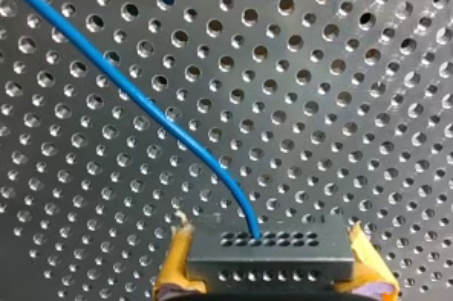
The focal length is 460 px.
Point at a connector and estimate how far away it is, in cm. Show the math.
Pixel: (273, 263)
Endpoints: (190, 251), (351, 256)
Apparent size = sqrt((351 - 190)^2 + (256 - 251)^2) = 161 px
True size: about 4.0 cm
Depth = focal length * true size / apparent size = 460 * 4.0 / 161 = 11.4 cm
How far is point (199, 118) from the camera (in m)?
0.277
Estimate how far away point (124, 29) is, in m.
0.249
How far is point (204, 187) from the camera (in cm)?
30.2
